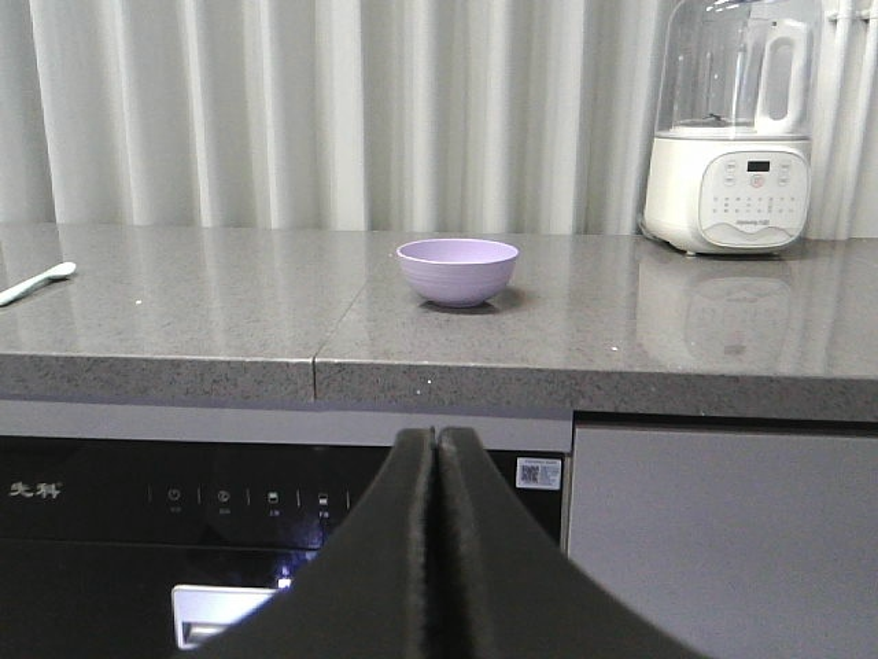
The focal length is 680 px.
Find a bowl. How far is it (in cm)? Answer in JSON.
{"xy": [453, 271], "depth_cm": 67.8}
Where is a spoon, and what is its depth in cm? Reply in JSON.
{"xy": [62, 271], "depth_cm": 82.7}
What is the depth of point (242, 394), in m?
0.58
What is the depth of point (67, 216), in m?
1.22
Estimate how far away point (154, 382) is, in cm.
58.7
